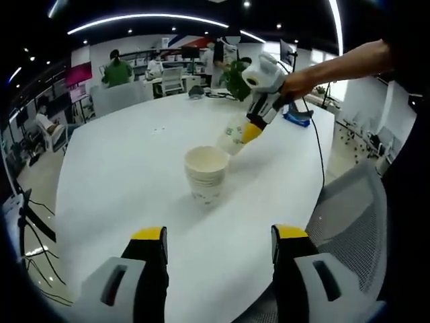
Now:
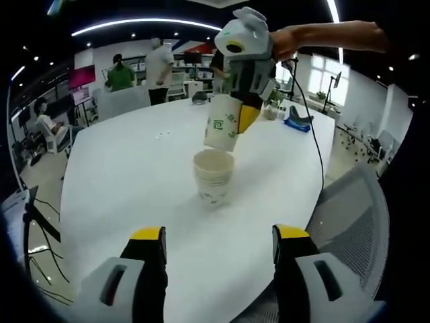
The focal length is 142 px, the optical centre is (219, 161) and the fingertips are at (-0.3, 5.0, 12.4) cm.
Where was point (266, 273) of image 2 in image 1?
[265, 271]
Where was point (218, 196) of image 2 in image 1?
[211, 197]
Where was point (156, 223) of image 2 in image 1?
[154, 222]
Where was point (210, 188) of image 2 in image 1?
[203, 188]
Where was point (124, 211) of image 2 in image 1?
[119, 209]
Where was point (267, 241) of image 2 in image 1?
[265, 241]
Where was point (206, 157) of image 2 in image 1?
[198, 155]
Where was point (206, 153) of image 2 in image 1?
[198, 150]
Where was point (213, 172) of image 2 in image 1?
[206, 172]
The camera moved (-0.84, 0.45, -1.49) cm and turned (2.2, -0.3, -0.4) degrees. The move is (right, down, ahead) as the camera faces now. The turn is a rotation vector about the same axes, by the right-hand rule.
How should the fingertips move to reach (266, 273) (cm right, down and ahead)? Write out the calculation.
Same point in image 1: (265, 271)
Lens distortion: too large to triangulate
Depth by eye ≈ 18.4 cm
Right of the camera ≈ 8.4 cm
Down from the camera ≈ 20.1 cm
From the fingertips = (right, down, depth) - fingertips = (8.4, 20.1, 18.4) - (-0.3, 5.0, 12.4) = (8.7, 15.1, 6.0) cm
Is that point where the fingertips would close? no
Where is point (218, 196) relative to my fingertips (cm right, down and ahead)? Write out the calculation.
Same point in image 1: (211, 197)
Lens distortion: small
Without the rotation = (211, 197) rotated by (-2.2, 0.3, 0.4) degrees = (211, 203)
Shift in x = 211 - 218 = -7 px, too small to triangulate
Depth by eye ≈ 29.0 cm
Right of the camera ≈ -0.3 cm
Down from the camera ≈ 7.4 cm
From the fingertips = (right, down, depth) - fingertips = (-0.3, 7.4, 29.0) - (-0.3, 5.0, 12.4) = (0.0, 2.4, 16.6) cm
Is that point where the fingertips would close? no
